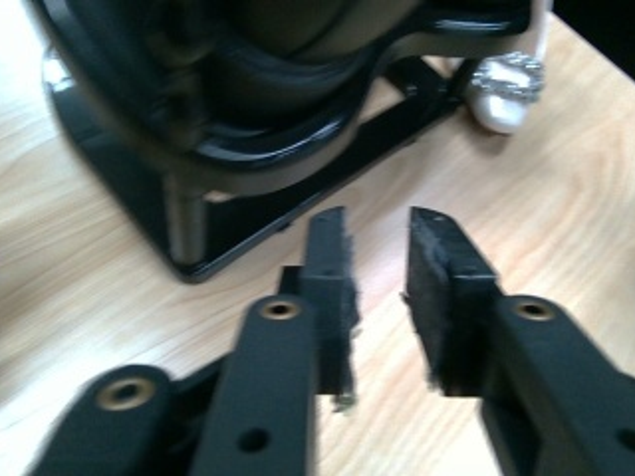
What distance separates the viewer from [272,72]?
0.138 m

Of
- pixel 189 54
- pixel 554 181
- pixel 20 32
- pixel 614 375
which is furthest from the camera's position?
pixel 554 181

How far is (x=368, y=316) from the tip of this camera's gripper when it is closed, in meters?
0.146

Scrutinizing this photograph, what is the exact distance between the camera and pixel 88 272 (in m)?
0.224

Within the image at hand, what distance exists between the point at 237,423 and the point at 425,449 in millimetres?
202

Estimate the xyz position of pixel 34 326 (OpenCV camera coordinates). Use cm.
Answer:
(-13.2, 4.1, 20.6)

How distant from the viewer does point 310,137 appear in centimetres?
16.1

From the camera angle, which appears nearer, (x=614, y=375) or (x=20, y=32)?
(x=614, y=375)

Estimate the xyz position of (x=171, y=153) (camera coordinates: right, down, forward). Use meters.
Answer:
(-0.047, -0.027, 0.142)

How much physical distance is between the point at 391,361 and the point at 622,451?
0.201 metres

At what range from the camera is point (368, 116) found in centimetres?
32.6

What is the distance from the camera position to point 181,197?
173mm

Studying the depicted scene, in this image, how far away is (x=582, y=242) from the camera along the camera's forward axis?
1.053 ft

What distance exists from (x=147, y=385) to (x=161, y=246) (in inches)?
6.96

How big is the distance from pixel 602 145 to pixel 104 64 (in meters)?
0.419

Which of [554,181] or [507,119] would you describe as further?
[554,181]

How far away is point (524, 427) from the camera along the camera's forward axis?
6.7 cm

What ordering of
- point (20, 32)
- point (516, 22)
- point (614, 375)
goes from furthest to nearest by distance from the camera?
point (20, 32)
point (516, 22)
point (614, 375)

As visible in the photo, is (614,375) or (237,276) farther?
(237,276)

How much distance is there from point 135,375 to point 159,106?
9.6 cm

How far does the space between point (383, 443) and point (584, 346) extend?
180 millimetres

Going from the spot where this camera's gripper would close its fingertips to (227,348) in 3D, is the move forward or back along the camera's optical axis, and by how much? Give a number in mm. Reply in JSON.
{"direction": "forward", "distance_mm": 112}

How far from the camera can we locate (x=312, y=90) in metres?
0.152

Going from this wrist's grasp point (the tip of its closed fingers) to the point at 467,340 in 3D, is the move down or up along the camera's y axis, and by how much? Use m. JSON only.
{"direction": "down", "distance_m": 0.017}

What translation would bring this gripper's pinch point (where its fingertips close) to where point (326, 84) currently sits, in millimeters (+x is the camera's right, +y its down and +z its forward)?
(-11, -57, 43)

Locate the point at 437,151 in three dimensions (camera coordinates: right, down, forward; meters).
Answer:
(0.093, -0.067, 0.329)

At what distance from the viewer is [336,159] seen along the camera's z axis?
0.284 meters
